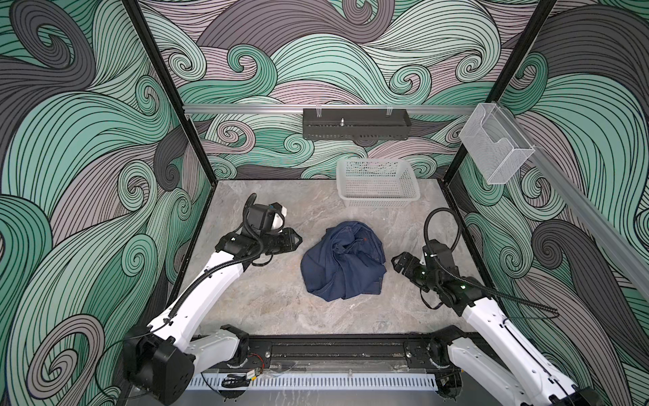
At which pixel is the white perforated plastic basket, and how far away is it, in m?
(362, 182), 1.239 m
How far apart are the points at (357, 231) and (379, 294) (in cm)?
23.1
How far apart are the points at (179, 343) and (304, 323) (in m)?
0.497
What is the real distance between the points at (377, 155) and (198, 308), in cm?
99.8
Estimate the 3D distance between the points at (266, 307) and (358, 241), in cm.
40.3
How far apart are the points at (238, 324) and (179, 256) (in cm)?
39.1
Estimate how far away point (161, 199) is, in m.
0.883
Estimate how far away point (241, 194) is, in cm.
119.6
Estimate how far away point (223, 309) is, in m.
0.841
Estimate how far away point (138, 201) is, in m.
0.771
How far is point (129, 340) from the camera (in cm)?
39.1
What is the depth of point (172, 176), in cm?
95.6
